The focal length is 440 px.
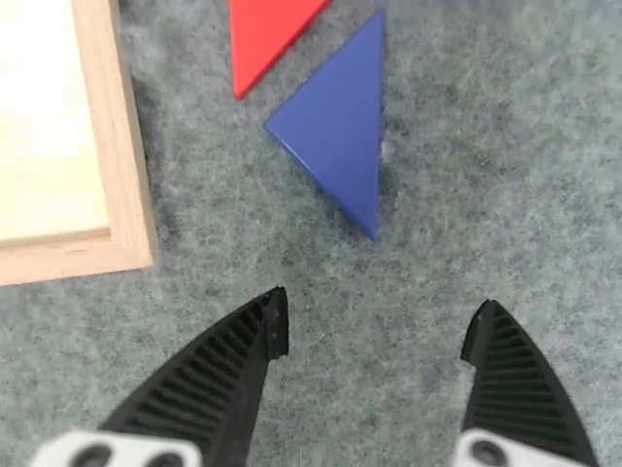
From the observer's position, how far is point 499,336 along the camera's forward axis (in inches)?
4.21

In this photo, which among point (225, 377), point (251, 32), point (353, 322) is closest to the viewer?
point (225, 377)

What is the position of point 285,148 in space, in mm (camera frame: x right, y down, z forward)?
(-11, -25, 130)

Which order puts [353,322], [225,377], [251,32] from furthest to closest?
[353,322] > [251,32] > [225,377]

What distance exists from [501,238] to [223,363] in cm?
10.0

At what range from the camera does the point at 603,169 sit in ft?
0.486

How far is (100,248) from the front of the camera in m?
0.130

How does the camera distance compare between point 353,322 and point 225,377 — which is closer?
point 225,377

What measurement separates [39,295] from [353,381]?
0.338 feet

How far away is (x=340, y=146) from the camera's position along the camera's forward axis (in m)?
0.130

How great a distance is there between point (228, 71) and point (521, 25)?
9.3 cm

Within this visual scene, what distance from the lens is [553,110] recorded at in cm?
14.4

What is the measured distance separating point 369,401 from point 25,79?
146mm

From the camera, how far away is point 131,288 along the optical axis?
13.7 centimetres

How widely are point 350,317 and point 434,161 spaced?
0.191ft

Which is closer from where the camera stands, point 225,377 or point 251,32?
point 225,377

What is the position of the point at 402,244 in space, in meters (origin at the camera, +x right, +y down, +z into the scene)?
(0.027, 0.004, 0.144)

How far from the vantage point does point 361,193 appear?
5.20 inches

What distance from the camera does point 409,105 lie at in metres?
0.139

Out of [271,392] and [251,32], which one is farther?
[271,392]

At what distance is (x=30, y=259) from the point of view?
0.132 m

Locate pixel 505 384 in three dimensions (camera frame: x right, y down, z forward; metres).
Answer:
(0.038, 0.031, 0.091)
